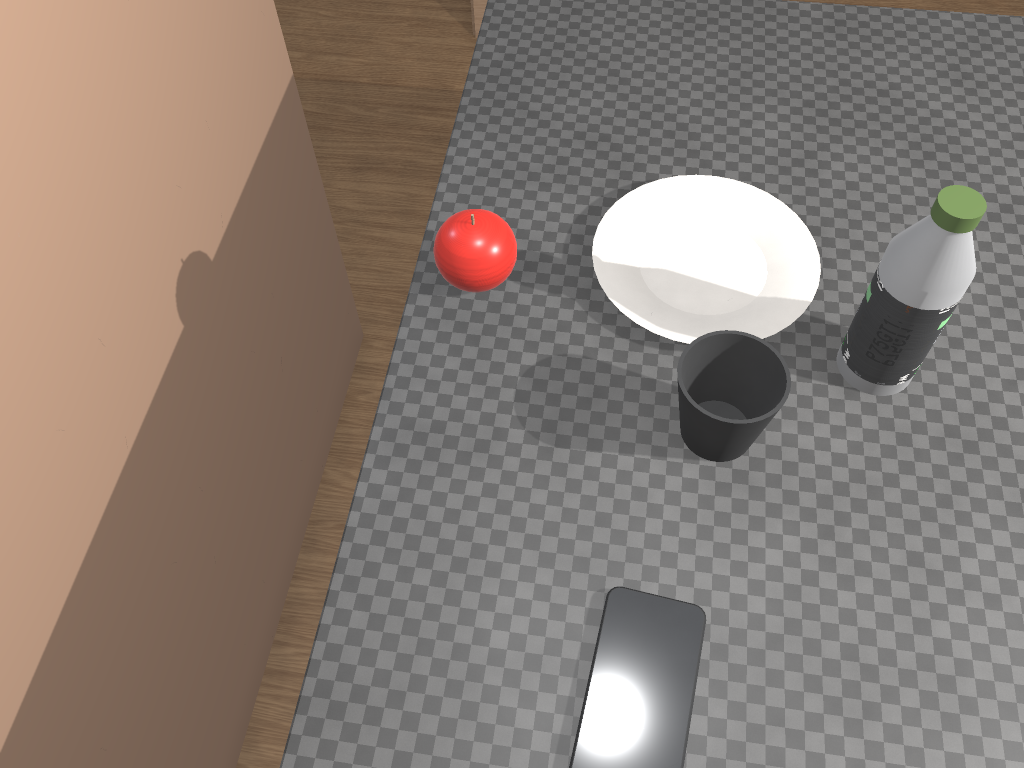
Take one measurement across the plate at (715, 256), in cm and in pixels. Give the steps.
Physical size: about 19.2 cm
Endpoints: (594, 265), (817, 250)
Size in pixels = sqrt((817 - 594)^2 + (265 - 250)^2) = 224 px
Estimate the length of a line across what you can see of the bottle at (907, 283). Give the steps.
Physical size: about 5.8 cm
Endpoints: (878, 266), (952, 311)
Size in pixels = sqrt((952 - 878)^2 + (311 - 266)^2) = 87 px
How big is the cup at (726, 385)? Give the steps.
Physical size: about 9.3 cm
Endpoints: (683, 440), (763, 340)
Size in pixels = sqrt((763 - 683)^2 + (440 - 340)^2) = 128 px
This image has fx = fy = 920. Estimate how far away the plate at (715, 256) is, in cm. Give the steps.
Distance from the camera = focal length * physical size / size in pixels = 920 * 19.2 / 224 = 78.9 cm
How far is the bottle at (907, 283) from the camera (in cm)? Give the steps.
Distance from the camera = focal length * physical size / size in pixels = 920 * 5.8 / 87 = 61.3 cm
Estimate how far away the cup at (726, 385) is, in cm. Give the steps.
Distance from the camera = focal length * physical size / size in pixels = 920 * 9.3 / 128 = 66.8 cm
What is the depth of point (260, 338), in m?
1.194
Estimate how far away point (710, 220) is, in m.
0.822
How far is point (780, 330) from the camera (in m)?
0.737
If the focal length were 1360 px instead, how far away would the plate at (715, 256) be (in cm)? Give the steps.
Distance from the camera = focal length * physical size / size in pixels = 1360 * 19.2 / 224 = 116.6 cm
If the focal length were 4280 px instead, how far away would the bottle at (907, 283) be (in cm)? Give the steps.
Distance from the camera = focal length * physical size / size in pixels = 4280 * 5.8 / 87 = 285.3 cm
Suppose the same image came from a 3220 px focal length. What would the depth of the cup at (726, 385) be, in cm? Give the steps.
Distance from the camera = focal length * physical size / size in pixels = 3220 * 9.3 / 128 = 234.0 cm
